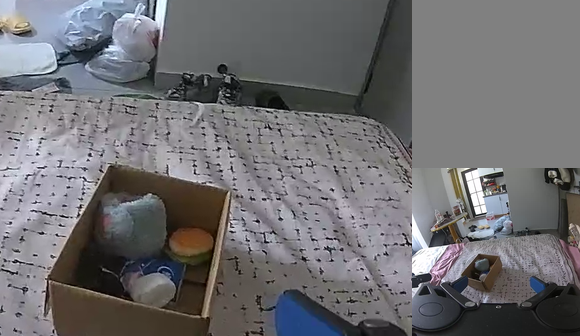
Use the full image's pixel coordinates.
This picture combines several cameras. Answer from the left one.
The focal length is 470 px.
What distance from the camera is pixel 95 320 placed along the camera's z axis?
0.406 meters

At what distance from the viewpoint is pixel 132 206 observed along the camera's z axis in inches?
19.66

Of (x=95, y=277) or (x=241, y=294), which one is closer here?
(x=95, y=277)

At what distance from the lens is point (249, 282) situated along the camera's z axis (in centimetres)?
55.3

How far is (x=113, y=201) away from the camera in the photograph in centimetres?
50.4

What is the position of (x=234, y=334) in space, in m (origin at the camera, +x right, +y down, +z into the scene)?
(0.035, 0.179, 0.492)

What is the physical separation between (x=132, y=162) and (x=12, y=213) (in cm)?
20.3

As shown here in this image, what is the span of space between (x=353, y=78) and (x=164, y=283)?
5.471ft

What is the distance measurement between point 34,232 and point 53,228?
0.026 m

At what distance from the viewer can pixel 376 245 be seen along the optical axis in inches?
25.84

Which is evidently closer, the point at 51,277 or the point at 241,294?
the point at 51,277

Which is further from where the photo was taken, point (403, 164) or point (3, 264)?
point (403, 164)

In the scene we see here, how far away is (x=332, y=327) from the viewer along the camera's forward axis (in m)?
0.109

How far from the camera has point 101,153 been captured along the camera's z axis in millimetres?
708

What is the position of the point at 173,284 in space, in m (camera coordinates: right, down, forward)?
(-0.031, 0.117, 0.466)

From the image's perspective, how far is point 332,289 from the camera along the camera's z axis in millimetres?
573

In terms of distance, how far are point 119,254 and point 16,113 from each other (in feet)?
1.297
